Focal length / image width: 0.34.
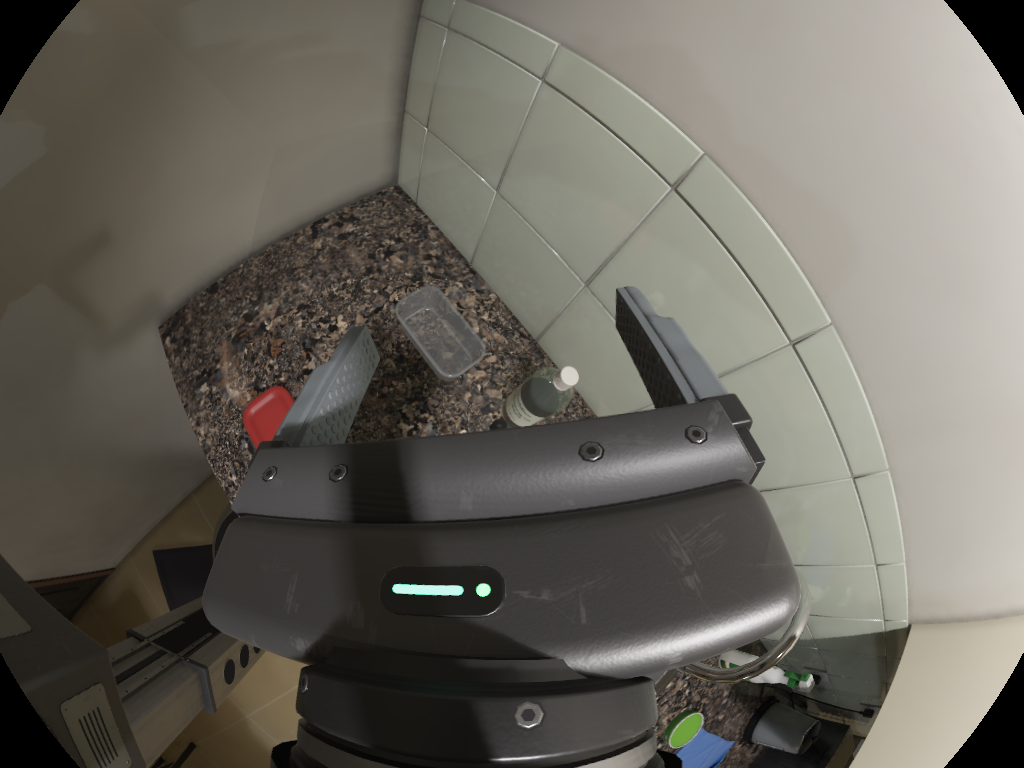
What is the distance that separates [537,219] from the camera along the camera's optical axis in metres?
0.46

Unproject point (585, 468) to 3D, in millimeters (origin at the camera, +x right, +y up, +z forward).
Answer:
(13, -15, 58)

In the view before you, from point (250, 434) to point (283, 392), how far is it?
89mm

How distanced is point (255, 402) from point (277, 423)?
0.182 feet

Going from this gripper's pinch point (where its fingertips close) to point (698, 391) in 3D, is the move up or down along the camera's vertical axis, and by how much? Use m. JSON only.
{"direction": "down", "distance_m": 0.029}

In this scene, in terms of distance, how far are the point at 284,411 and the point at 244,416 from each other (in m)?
0.07

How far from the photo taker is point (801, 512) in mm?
362

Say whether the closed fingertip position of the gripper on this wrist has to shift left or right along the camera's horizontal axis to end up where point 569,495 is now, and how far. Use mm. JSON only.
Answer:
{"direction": "right", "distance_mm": 19}

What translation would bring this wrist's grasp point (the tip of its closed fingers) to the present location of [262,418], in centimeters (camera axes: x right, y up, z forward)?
(-39.1, -8.2, 30.8)

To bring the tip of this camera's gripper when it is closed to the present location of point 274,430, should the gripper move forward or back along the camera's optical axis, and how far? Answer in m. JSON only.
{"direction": "forward", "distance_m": 0.308}

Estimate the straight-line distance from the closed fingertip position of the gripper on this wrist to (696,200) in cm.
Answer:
27.9

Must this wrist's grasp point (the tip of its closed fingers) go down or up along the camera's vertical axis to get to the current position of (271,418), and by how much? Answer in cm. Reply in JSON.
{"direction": "down", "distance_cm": 8.2}

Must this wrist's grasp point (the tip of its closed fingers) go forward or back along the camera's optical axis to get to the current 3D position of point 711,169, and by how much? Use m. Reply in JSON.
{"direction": "forward", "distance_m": 0.095}

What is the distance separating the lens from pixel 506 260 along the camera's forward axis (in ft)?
1.89

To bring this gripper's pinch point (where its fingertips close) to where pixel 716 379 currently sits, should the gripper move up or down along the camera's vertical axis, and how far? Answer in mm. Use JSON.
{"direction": "down", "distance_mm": 25}

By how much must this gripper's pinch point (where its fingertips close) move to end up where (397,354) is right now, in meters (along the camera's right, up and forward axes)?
(-0.186, 0.024, 0.423)

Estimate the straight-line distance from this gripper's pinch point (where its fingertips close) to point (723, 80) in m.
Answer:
0.31

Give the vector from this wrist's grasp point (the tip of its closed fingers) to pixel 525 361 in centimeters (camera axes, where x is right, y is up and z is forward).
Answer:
(3.5, 1.5, 49.1)

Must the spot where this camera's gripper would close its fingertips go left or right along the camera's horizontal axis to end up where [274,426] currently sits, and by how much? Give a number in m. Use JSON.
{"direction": "left", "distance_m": 0.366}

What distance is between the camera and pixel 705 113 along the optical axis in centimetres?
21.5
